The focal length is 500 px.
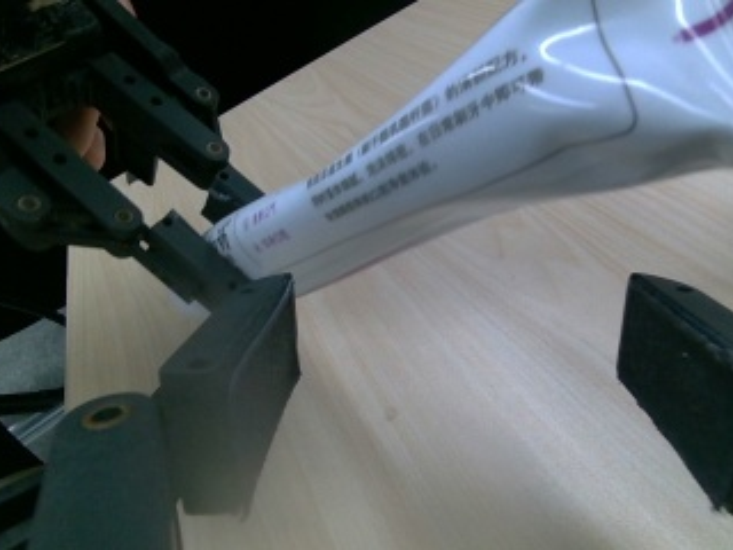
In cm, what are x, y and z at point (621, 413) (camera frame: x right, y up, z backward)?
(9.2, -5.0, -17.2)

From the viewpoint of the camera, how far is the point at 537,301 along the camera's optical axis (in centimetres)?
21.9

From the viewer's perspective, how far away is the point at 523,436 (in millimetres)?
181

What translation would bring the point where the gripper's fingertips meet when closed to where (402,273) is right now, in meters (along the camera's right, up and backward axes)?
(0.000, 0.007, -0.153)

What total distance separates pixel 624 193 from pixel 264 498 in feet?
0.720

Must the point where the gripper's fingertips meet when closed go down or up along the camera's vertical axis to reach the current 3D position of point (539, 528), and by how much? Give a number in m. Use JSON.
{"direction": "down", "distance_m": 0.077}

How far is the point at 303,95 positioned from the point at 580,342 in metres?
0.378

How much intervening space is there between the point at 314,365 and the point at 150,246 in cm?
10.9

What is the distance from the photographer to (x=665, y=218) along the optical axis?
0.220 metres

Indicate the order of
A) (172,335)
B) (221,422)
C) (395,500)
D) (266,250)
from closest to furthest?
1. (221,422)
2. (266,250)
3. (395,500)
4. (172,335)

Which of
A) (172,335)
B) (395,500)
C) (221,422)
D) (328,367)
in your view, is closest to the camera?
(221,422)

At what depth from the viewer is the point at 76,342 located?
1.105 feet

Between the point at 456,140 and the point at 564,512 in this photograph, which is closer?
the point at 456,140

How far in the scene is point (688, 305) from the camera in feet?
0.257

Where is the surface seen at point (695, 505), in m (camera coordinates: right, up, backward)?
(0.102, -0.072, -0.145)

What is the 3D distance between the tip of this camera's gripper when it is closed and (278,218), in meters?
0.046

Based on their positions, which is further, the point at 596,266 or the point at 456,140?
the point at 596,266

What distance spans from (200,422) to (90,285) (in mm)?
360

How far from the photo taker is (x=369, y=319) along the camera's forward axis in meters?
0.251

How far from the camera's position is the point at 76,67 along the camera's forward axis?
0.548ft

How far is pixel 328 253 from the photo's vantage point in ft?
0.390

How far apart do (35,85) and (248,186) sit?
0.222 feet

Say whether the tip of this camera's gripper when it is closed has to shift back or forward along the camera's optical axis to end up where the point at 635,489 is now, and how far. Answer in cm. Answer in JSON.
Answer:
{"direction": "forward", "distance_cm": 4.3}

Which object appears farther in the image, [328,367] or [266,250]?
[328,367]

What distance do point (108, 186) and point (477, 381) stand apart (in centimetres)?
14.9

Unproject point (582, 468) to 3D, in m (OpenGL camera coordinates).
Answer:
(0.075, -0.067, -0.165)

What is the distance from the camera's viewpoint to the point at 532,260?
0.236 m
